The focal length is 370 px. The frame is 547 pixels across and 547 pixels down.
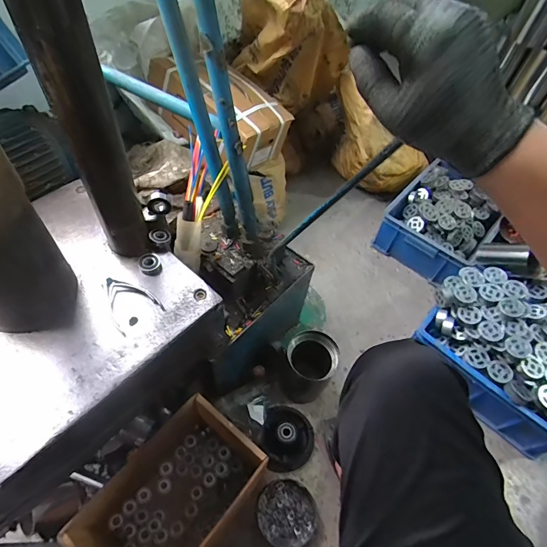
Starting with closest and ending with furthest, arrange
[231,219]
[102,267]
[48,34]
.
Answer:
[48,34] → [102,267] → [231,219]

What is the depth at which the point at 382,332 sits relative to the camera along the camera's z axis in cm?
107.1

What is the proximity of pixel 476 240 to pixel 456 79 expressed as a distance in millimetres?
1013

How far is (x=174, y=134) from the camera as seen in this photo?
1.064 m

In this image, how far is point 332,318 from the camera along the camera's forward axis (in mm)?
1072

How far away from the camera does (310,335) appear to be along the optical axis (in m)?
0.854

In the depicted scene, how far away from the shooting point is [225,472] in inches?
30.39

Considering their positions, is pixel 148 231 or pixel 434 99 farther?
pixel 148 231

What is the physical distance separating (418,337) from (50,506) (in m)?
0.891

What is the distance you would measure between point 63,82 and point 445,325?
0.907m

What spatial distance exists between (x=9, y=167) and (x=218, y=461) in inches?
26.84

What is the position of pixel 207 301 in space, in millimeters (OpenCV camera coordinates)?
(-101, 44, 553)

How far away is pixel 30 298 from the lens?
1.519ft

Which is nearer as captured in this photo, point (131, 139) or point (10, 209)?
point (10, 209)

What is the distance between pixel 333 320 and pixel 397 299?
0.782 feet

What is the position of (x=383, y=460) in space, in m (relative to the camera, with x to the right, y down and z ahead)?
(0.131, 0.223, 0.431)

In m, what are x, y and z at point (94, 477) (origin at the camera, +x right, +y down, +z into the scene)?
(-0.378, 0.429, 0.743)

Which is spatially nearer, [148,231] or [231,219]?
[148,231]

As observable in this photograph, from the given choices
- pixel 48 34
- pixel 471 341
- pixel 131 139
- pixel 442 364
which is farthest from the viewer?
pixel 131 139

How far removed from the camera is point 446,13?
261 millimetres

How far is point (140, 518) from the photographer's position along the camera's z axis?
0.719 meters

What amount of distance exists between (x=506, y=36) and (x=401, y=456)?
137.6 cm

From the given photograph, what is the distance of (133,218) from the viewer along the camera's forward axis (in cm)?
56.7
